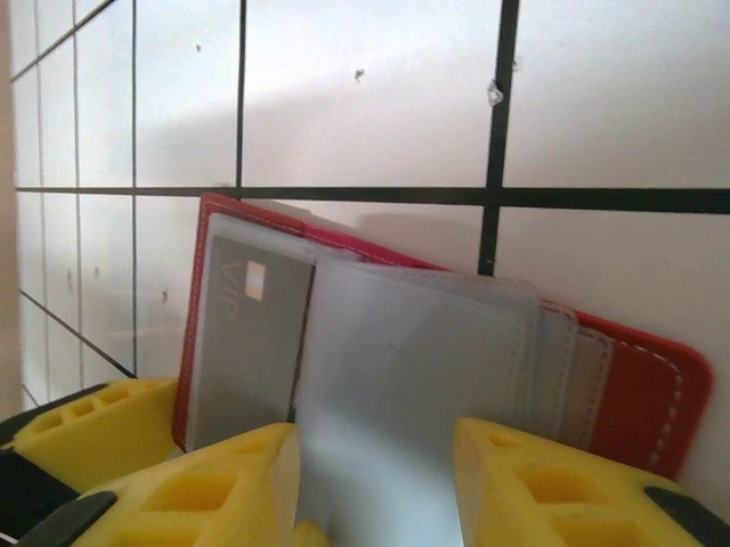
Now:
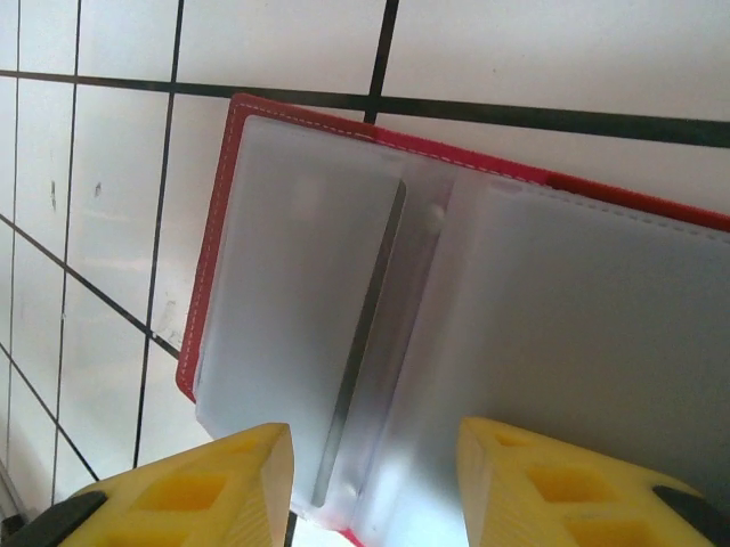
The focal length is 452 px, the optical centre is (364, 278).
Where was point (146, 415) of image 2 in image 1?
hidden
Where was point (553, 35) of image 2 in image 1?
[319, 143]
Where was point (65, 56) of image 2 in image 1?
[70, 173]
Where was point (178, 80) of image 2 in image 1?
[139, 185]
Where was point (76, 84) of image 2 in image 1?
[79, 194]
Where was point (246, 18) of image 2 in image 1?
[171, 140]
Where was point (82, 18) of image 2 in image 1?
[78, 145]
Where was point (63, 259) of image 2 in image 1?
[78, 331]
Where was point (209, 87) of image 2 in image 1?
[155, 189]
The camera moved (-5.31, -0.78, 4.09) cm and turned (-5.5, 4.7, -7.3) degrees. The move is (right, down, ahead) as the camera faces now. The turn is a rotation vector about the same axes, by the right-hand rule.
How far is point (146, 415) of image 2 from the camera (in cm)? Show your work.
Match in image 1: hidden, so can't triangulate
Estimated depth ≈ 19.7 cm
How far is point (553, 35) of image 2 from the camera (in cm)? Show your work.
Match in image 1: (319, 143)
Lens distortion: small
Corrected for the turn = (319, 143) rotated by (5.5, -4.7, 7.3) degrees = (300, 85)
Disparity in x = 300 - 553 = -253 px
Pixels from centre = 300 - 364 = -64 px
Depth = (focal length × move right - pixels from centre × move ahead) / disparity = (452 × (-5.31) - (-64) × 4.09) / (-253) = (-2400.12 - (-261.76)) / (-253) = -2138.36 / (-253) = 8.5 cm
